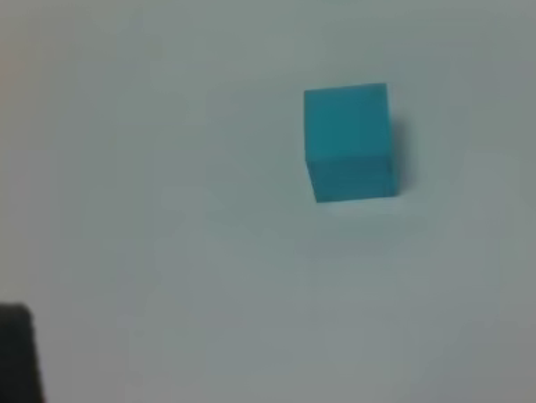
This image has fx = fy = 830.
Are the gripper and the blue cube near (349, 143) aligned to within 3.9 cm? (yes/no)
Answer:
no
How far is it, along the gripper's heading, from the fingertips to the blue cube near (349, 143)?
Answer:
roughly 24.9 cm
